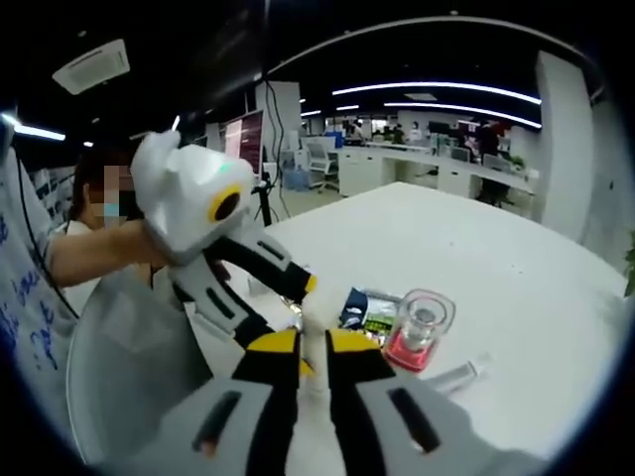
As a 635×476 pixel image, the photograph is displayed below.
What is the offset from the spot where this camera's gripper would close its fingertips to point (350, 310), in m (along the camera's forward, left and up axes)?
(0.197, -0.046, -0.066)

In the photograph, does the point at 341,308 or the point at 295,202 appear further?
the point at 295,202

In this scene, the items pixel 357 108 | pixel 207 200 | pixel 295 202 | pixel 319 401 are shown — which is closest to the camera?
pixel 207 200

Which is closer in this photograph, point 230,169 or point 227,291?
point 230,169

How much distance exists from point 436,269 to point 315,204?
2.572 meters

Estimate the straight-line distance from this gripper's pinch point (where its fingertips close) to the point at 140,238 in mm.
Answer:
172

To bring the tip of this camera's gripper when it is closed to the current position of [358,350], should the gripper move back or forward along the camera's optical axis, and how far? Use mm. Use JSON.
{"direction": "back", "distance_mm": 47}

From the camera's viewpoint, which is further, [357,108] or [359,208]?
[357,108]

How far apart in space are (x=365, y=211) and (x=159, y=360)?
71.7 cm

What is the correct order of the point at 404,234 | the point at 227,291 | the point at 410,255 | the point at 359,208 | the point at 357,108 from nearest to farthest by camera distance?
the point at 227,291 < the point at 410,255 < the point at 404,234 < the point at 359,208 < the point at 357,108

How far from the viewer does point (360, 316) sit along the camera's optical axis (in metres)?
0.310

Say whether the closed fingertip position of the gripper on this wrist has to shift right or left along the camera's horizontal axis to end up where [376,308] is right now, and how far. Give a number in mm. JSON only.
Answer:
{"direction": "right", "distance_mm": 90}

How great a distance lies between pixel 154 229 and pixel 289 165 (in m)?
4.057

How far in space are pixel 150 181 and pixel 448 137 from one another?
5498 millimetres

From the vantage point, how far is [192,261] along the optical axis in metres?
0.131

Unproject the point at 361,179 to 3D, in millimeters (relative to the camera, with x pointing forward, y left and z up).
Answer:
(2820, -650, 806)

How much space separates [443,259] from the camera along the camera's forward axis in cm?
42.5

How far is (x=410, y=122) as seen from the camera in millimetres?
4683

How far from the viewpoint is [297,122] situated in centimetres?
440.0

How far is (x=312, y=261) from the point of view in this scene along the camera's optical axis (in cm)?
46.7

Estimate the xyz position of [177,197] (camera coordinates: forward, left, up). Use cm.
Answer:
(10.0, 8.0, 2.3)

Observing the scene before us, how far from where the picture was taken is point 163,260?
131 mm

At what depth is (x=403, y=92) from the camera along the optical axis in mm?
4266

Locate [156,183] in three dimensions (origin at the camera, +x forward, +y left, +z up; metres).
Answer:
(0.093, 0.093, 0.031)

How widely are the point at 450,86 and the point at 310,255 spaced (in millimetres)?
5175

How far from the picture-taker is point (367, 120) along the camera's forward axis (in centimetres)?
515.9

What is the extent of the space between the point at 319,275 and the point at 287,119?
15.687ft
